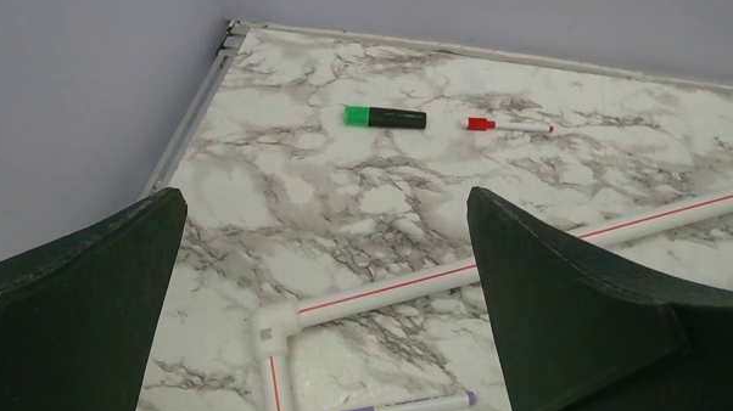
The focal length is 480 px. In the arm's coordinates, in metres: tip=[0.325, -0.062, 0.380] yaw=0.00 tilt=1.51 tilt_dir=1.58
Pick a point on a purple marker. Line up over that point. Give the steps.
Purple marker: pixel (404, 406)
Where the gripper would land: (360, 388)
Error right in the picture ~ 0.039 m
Error up in the picture ~ -0.016 m
Picture right, in the arm's axes = (cos(yaw), sin(yaw)) = (cos(0.00), sin(0.00)) = (1.000, 0.000)
Picture up, in the arm's axes = (-sin(yaw), cos(yaw)) = (0.000, 1.000)
Move = error right * picture right + error up * picture up = 0.039 * (1.000, 0.000) + (-0.016) * (0.000, 1.000) = (0.039, -0.016) m
Goal = tip + move = (0.325, -0.062) + (0.039, -0.016) = (0.364, -0.078) m
Distance to move = sqrt(0.039**2 + (-0.016)**2) = 0.042 m
Lined up before the move (within 0.02 m)? 0.042 >= 0.02, so no
